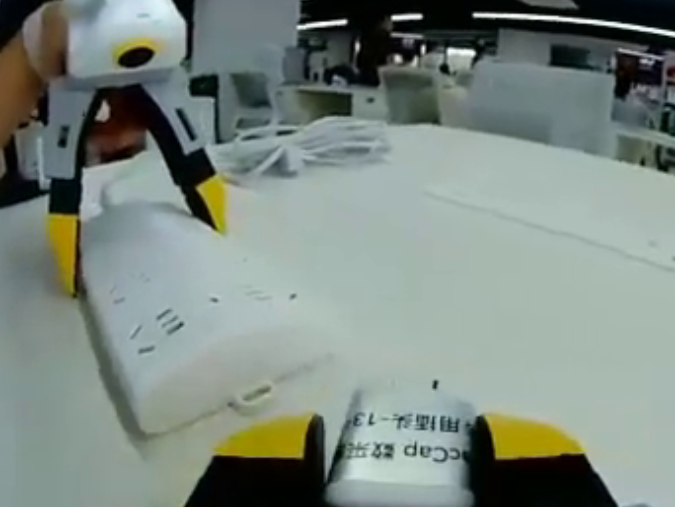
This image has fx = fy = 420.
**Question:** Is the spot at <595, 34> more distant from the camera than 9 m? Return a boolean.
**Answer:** False

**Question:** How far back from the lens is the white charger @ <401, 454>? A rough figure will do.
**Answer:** 0.09 m.

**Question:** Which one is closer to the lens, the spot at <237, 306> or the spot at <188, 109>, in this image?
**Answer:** The spot at <237, 306>.

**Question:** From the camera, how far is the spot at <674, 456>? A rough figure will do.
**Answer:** 0.10 m.

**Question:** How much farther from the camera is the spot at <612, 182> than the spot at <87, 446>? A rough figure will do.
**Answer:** 0.39 m.

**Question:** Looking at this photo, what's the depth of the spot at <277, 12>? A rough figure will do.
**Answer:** 4.34 m.

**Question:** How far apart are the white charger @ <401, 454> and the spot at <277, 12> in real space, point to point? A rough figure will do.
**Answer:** 5.21 m.

